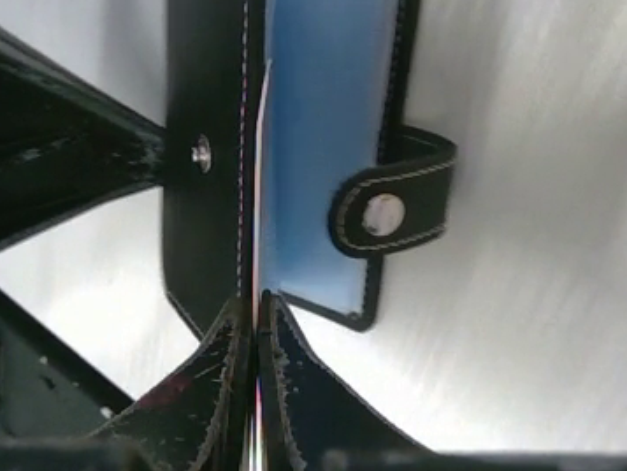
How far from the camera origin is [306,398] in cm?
9.1

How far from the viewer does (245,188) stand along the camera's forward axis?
0.501 feet

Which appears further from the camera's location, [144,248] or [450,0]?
[144,248]

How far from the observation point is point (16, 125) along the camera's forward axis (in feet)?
0.600

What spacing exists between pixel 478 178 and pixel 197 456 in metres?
0.121

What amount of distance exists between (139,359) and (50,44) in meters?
0.126

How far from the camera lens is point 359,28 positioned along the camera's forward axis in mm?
165

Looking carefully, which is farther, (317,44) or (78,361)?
(78,361)

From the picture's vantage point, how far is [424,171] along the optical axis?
0.157 metres

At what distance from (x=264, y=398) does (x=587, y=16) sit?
109mm

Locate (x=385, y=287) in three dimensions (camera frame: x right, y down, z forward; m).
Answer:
(0.020, 0.015, 0.196)

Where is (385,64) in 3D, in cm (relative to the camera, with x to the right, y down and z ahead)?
(1.7, -4.1, 16.6)

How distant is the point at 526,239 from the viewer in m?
0.169

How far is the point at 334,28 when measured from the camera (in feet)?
0.548

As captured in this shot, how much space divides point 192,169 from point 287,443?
117mm

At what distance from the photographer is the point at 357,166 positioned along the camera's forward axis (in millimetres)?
170

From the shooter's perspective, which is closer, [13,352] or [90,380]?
[90,380]

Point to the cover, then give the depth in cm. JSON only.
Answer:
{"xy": [215, 123], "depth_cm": 16.2}
